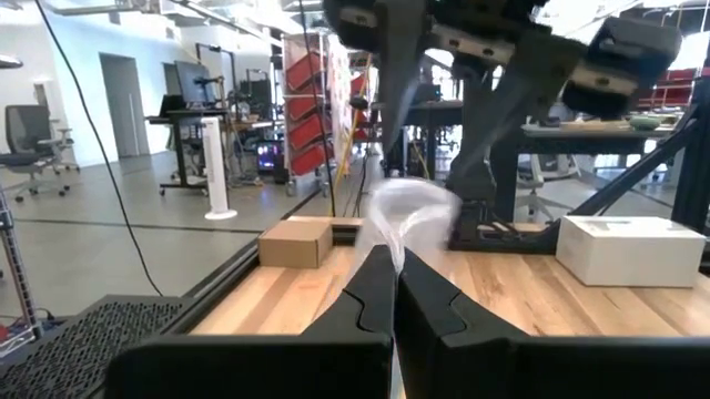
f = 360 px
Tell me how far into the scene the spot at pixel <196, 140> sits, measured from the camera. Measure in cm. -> 407.5 cm.
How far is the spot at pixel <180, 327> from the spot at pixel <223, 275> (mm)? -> 129 mm.
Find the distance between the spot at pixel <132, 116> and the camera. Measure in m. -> 4.933 m.
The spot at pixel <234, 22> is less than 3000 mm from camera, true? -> No.
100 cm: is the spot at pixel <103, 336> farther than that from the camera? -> No.
